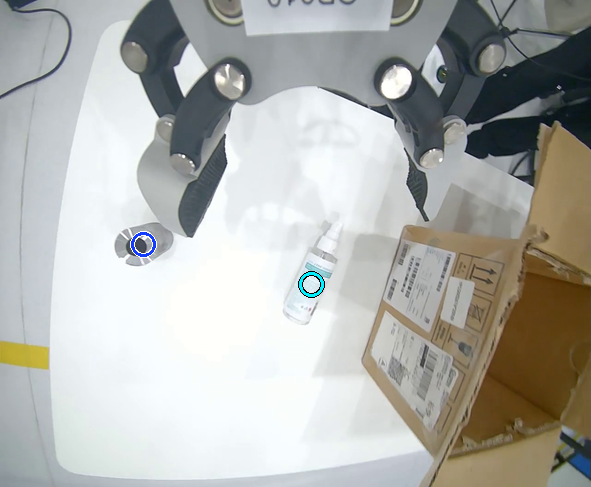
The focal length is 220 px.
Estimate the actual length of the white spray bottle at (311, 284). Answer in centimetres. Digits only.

14.3

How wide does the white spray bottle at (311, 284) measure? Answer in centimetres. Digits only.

4.1

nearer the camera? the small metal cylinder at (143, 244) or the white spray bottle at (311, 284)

small metal cylinder

